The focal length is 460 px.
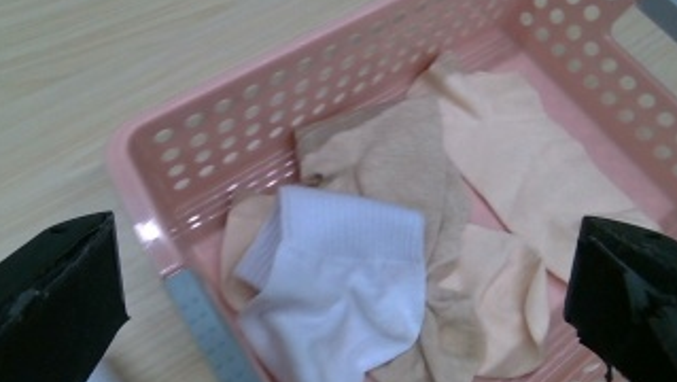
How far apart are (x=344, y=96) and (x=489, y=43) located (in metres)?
0.127

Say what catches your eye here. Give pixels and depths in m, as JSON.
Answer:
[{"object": "grey handle strip", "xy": [223, 359], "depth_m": 0.153}, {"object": "white sock", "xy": [334, 302], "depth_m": 0.212}, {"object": "tan sock", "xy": [404, 179], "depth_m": 0.256}]

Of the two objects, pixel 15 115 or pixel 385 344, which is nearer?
pixel 385 344

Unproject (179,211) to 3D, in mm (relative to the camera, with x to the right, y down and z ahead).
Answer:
(-89, 11, 250)

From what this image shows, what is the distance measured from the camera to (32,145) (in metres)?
0.258

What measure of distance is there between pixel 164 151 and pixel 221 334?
94mm

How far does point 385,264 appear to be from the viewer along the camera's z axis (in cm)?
22.4

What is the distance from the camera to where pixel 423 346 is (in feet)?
0.762

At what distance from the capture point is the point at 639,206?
11.95 inches

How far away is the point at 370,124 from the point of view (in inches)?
10.83

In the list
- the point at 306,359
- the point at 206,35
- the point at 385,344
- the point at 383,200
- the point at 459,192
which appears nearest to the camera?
the point at 306,359

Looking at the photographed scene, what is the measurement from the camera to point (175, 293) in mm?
160

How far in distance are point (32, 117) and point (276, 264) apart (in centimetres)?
18.7

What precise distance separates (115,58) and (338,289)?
211 mm

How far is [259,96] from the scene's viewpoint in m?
0.222

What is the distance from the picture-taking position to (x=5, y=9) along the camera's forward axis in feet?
0.960

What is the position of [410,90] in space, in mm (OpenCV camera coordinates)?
(46, -66, 309)

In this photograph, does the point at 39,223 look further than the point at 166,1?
No
